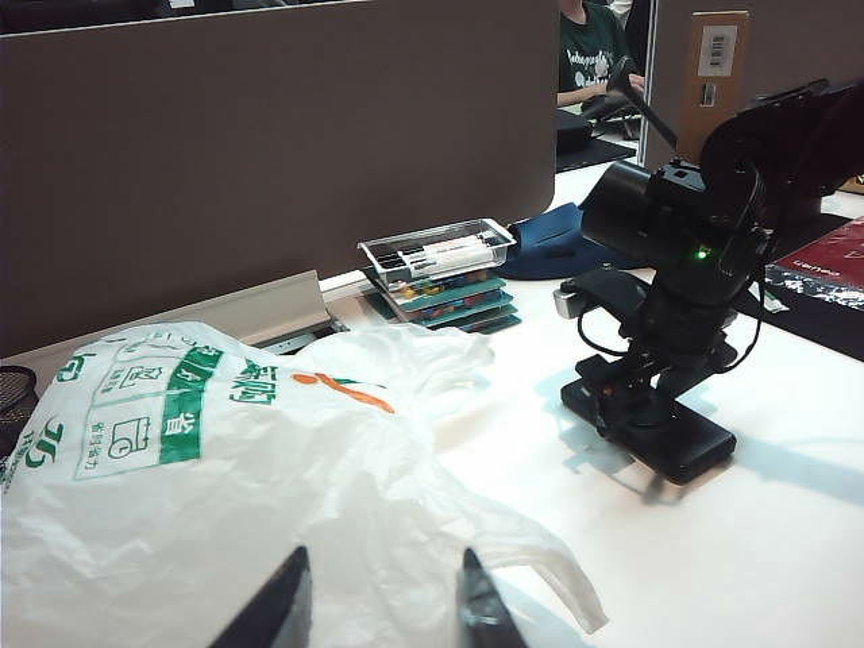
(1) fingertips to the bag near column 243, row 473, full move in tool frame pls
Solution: left by 4.0 inches, down by 6.0 inches, forward by 7.4 inches
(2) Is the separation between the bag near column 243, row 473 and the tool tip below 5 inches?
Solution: no
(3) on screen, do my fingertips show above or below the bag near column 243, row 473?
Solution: below
